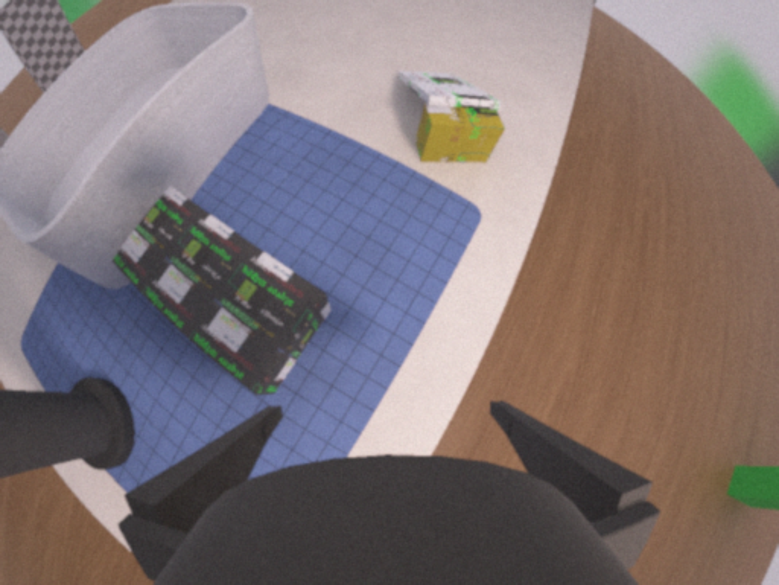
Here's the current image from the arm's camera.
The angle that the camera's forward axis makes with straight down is 17°.
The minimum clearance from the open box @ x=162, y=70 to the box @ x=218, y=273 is 0.5cm.
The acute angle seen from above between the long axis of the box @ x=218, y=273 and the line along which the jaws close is 33°.
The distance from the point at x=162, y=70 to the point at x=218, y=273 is 41.6cm.
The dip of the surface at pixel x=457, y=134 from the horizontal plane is 90°.
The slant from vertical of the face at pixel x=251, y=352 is 90°.
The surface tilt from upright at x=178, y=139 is 0°.
